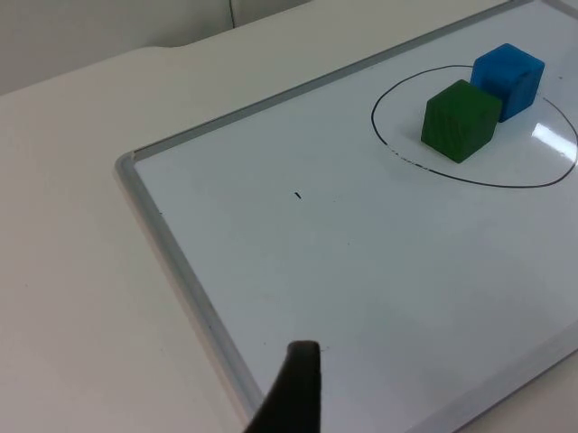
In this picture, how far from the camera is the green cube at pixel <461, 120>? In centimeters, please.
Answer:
51.0 centimeters
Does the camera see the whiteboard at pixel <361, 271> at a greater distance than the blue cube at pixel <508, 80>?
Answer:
nope
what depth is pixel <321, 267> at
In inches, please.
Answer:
18.5 inches
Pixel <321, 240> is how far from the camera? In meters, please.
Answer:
0.491 meters
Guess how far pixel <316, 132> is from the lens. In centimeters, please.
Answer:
58.9 centimeters
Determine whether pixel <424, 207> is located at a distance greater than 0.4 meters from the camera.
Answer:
yep
